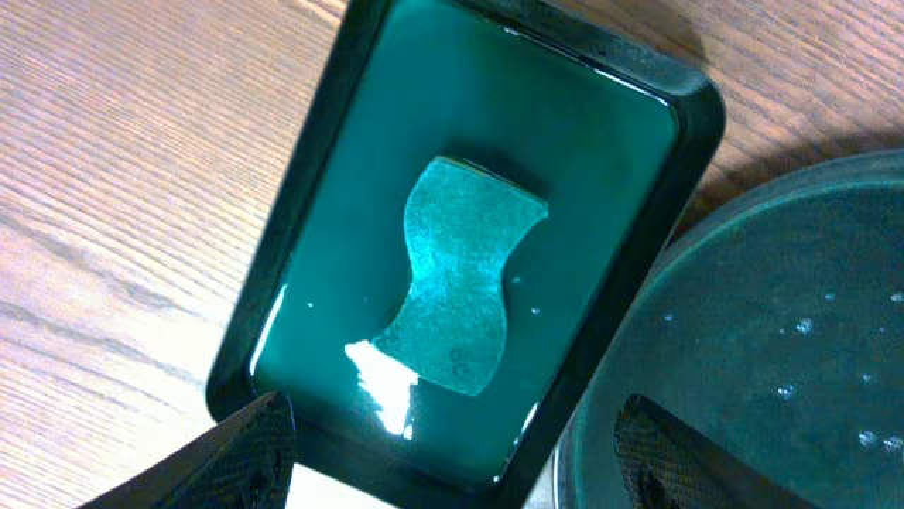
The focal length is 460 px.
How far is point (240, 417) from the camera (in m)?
0.078
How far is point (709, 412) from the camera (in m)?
0.279
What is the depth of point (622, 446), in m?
0.095
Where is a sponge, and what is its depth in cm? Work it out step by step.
Position in the image: (459, 276)
Endpoints: (422, 377), (488, 173)
Span in pixels = sqrt((488 - 422)**2 + (377 - 173)**2) = 214 px
Physical span ~ 11.5 cm
Depth = focal length * physical span / span in pixels = 460 * 11.5 / 214 = 24.7 cm
